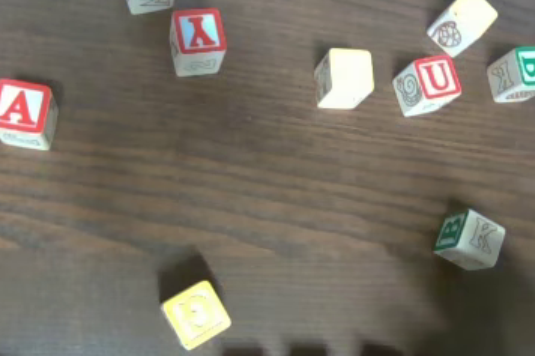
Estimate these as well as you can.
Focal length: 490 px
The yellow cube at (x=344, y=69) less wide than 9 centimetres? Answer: yep
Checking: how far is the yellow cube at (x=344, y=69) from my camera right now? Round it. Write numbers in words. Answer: thirty-two centimetres
